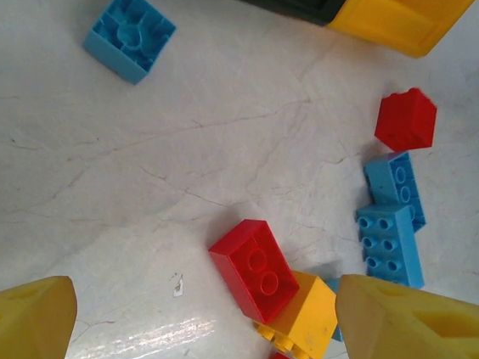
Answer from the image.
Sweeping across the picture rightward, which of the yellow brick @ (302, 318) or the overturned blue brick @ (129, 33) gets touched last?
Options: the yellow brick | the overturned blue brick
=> the yellow brick
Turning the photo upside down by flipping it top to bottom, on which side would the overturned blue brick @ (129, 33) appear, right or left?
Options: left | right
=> left
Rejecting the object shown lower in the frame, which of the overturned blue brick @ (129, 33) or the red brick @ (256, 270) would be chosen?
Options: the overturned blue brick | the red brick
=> the overturned blue brick
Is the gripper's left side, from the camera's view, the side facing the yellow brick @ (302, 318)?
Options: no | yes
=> no
